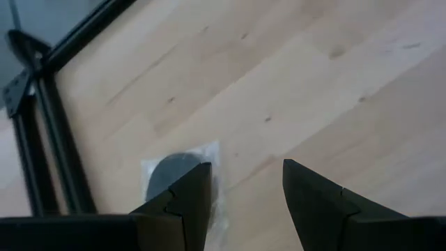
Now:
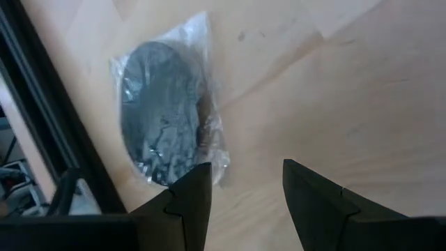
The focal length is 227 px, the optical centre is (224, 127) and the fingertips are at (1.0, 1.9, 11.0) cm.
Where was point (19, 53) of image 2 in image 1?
[59, 154]
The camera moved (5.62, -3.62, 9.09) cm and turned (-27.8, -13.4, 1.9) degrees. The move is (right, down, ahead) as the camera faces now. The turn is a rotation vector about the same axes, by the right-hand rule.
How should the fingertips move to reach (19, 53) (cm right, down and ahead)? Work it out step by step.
In image 1: (59, 154)
Lens distortion: small
Corrected for the turn = (59, 154) rotated by (27.8, 13.4, -1.9) degrees = (123, 48)
Parallax in x = 123 - 19 = 104 px
Pixels from centre = 123 - 224 = -101 px
Depth = (focal length × move right - pixels from centre × move ahead) / parallax = (227 × 5.62 - (-101) × 9.09) / 104 = (1275.74 - (-918.09)) / 104 = 2193.83 / 104 = 21.1 cm
Right of the camera ≈ -19.4 cm
Down from the camera ≈ -7.1 cm
Offset = (right, down, depth) - fingertips = (-19.4, -7.1, 21.1) - (1.0, 1.9, 11.0) = (-20.4, -9.0, 10.1) cm
Is that point where the fingertips would close? no
